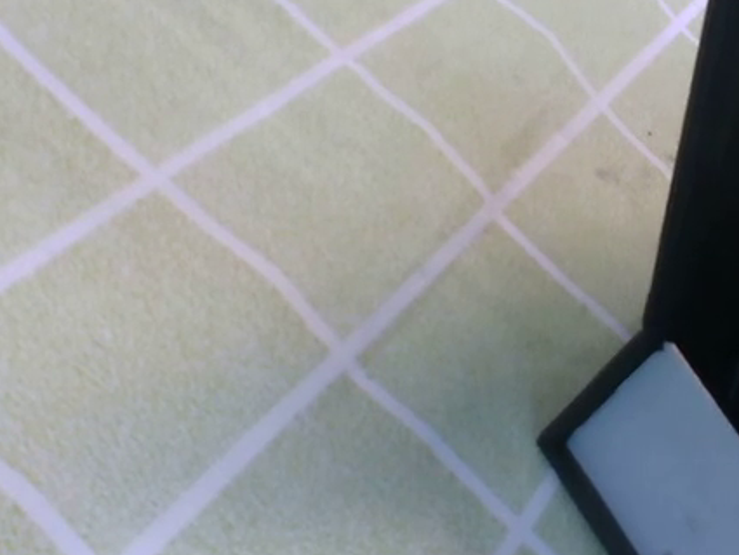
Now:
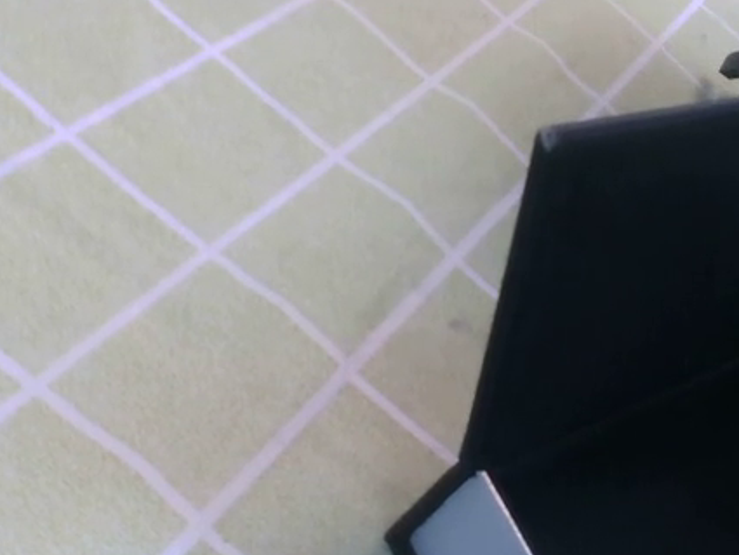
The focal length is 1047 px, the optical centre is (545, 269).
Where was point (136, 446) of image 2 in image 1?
[272, 258]
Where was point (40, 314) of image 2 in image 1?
[160, 97]
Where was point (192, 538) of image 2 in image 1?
[334, 369]
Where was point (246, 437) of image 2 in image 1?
[389, 265]
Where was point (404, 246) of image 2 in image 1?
[547, 81]
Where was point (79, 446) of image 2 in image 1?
[208, 250]
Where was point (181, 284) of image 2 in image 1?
[314, 87]
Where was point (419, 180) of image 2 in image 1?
[560, 13]
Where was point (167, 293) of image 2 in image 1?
[299, 95]
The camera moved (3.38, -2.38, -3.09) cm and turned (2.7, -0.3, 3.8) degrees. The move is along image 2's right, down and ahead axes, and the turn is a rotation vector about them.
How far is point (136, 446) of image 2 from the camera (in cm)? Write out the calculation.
Same point in image 1: (272, 258)
Lens distortion: small
With the camera's turn undone = (272, 258) rotated by (-2.7, 0.3, -3.8) degrees = (279, 325)
Disparity in x = 279 - 136 = 143 px
Pixels from centre = 279 - 545 = -266 px
Depth = (focal length * move right - pixels from centre * move ahead) / disparity = (1047 * 3.38 - (-266) * (-3.09)) / 143 = (3538.86 - 821.94) / 143 = 2716.92 / 143 = 19.0 cm
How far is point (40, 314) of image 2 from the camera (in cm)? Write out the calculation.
Same point in image 1: (160, 97)
Lens distortion: small
With the camera's turn undone = (160, 97) rotated by (-2.7, 0.3, -3.8) degrees = (160, 173)
Disparity in y = 173 - 314 = -141 px
Pixels from centre = 173 - 269 = -96 px
Depth = (focal length * move down - pixels from centre * move ahead) / disparity = (1047 * (-2.38) - (-96) * (-3.09)) / (-141) = (-2491.86 - 296.64) / (-141) = -2788.5 / (-141) = 19.8 cm
